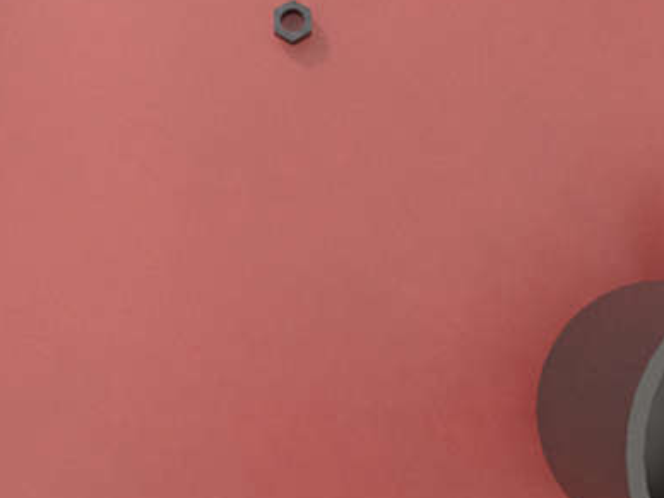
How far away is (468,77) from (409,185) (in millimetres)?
32

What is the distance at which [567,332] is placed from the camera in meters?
0.243

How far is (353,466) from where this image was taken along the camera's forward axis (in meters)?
0.249

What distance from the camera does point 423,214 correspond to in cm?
25.2

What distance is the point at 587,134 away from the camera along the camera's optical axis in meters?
0.253

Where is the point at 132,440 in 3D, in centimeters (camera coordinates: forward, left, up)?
(25.0, 5.0, -4.8)

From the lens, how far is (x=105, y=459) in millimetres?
250

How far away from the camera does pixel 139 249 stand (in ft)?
0.829

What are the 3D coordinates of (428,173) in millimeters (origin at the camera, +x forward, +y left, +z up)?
(253, -25, 19)

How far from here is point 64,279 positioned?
0.252 meters

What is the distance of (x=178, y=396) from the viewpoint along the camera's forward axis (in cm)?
25.0

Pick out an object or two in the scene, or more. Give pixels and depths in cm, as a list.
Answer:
- nut (288, 11): 25.2 cm

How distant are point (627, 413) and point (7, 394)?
15.4cm
